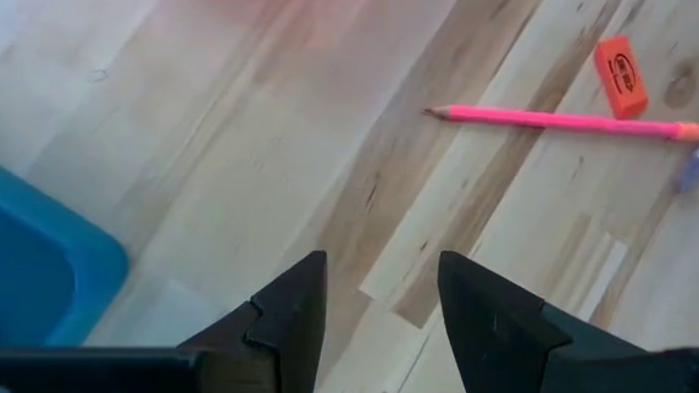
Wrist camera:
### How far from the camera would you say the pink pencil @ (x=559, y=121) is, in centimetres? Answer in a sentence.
The depth is 24.0 centimeters.

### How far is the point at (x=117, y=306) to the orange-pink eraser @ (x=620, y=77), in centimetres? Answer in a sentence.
They're about 32.4 centimeters apart.

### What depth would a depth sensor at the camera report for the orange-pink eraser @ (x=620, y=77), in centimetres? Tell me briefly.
24.6 centimeters or so.

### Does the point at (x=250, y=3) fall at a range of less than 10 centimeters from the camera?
No.

